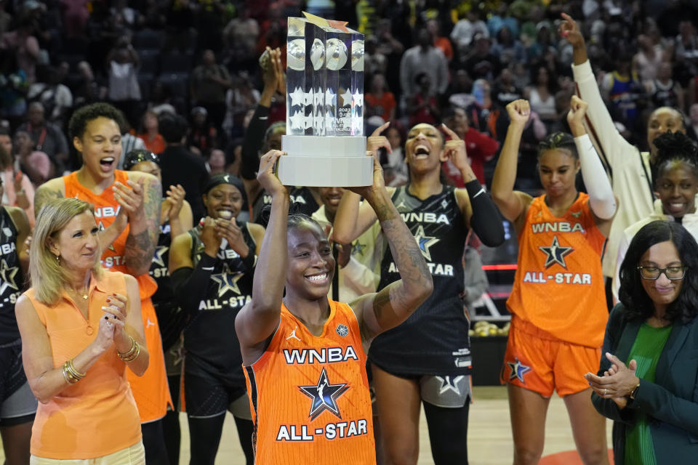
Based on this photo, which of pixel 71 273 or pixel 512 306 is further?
pixel 512 306

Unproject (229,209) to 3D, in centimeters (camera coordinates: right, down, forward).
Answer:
(-56, -11, 405)

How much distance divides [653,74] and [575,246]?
7.77 metres

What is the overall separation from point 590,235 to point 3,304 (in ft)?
8.68

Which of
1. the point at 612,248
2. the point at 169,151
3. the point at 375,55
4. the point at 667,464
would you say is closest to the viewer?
the point at 667,464

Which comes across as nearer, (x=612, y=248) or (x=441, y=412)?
(x=441, y=412)

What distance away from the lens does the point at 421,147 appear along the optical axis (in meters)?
4.00

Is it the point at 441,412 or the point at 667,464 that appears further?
the point at 441,412

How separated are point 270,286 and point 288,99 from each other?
1.81 feet

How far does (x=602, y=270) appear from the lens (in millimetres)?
4246

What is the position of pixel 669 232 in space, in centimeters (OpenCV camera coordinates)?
(105, 0, 284)

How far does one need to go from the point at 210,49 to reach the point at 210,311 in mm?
9143

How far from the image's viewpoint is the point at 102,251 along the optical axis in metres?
3.48

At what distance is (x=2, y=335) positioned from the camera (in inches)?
148

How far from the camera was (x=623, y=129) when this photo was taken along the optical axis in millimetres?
9438

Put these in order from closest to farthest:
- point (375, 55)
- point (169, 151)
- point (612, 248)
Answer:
point (612, 248)
point (169, 151)
point (375, 55)

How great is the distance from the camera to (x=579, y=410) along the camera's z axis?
3898 millimetres

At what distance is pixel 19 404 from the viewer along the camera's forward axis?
147 inches

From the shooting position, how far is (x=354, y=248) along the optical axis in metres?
4.36

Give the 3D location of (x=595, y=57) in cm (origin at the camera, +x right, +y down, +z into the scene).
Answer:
(328, -233, 1158)

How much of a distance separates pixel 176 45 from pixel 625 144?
9.18 meters

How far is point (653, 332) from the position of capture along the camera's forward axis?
2.86 meters

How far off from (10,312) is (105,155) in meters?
0.80
